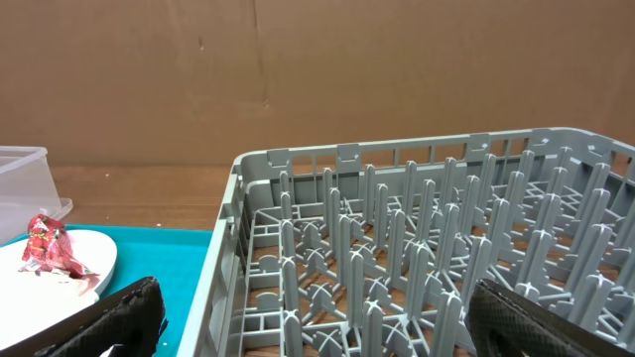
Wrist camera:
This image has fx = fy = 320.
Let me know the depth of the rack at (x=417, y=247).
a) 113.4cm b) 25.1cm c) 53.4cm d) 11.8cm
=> b
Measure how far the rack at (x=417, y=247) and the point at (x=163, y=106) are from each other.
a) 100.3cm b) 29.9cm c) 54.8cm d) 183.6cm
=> c
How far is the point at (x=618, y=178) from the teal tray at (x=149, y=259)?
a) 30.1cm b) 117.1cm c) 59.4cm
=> c
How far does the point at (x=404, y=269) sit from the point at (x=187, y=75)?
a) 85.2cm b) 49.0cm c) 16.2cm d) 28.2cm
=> b
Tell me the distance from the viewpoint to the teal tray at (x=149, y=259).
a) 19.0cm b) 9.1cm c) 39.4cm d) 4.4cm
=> c
